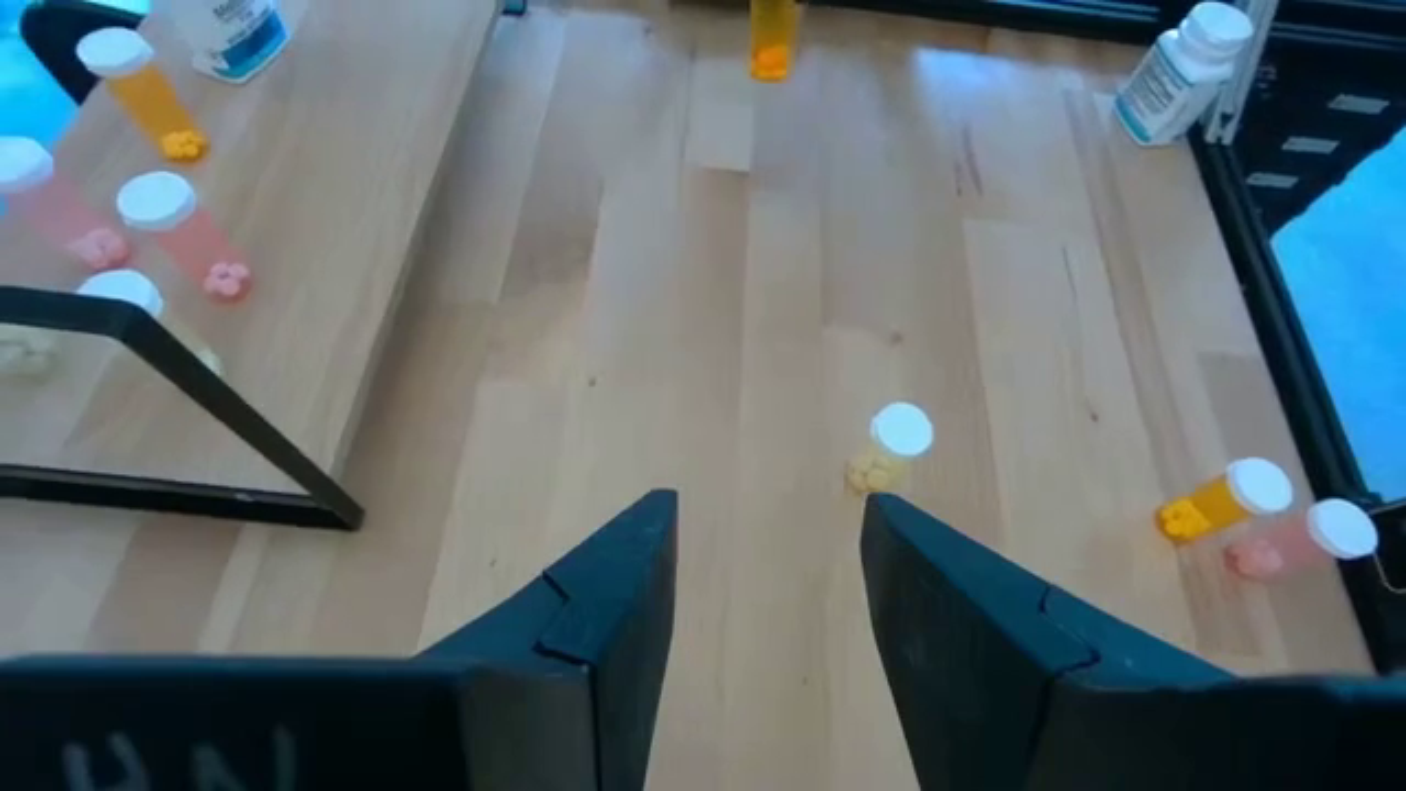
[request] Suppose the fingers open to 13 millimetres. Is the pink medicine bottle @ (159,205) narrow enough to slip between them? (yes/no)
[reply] no
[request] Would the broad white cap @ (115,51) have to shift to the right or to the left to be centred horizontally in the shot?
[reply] right
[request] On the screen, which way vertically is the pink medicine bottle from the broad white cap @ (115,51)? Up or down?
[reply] down
